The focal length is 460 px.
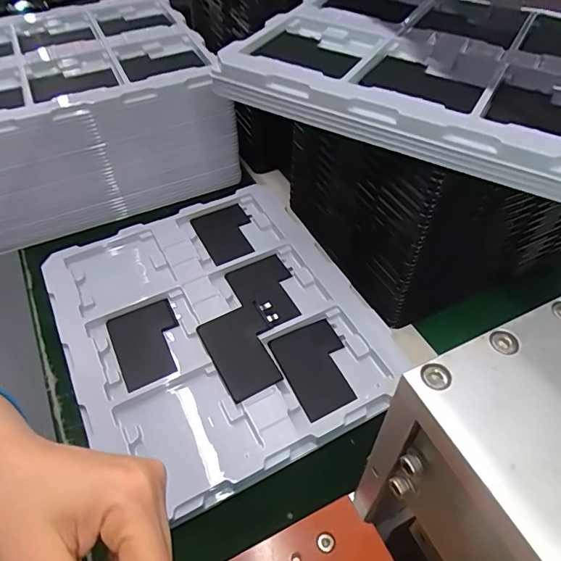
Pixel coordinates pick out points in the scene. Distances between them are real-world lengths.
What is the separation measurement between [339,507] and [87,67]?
52.9cm

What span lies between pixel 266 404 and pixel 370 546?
168mm

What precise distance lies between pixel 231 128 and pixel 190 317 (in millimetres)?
241

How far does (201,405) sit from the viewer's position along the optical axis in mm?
401

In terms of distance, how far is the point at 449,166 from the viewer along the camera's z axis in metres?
0.326

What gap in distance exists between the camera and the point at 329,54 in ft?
1.404

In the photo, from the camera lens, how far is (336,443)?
386 mm

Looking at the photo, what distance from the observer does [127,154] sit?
0.505 metres

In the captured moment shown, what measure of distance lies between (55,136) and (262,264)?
9.64 inches

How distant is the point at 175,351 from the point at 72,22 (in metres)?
0.487

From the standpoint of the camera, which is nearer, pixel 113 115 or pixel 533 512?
pixel 533 512

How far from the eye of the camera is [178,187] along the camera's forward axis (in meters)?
0.566

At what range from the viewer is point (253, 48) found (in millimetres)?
399

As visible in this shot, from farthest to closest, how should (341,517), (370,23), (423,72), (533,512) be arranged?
1. (370,23)
2. (423,72)
3. (341,517)
4. (533,512)

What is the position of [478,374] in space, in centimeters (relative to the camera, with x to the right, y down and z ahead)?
(6.6, 3.1, 15.2)

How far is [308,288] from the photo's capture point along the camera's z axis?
478mm

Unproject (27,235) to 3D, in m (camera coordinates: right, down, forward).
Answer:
(-0.294, -0.053, 0.534)

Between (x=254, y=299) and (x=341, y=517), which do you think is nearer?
(x=341, y=517)

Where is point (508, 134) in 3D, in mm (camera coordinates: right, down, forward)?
(150, -96, 303)

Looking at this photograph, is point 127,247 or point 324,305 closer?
point 324,305

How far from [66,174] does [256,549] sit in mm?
420

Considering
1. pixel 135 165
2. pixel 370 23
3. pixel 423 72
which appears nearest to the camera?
pixel 423 72

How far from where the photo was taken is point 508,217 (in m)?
0.418
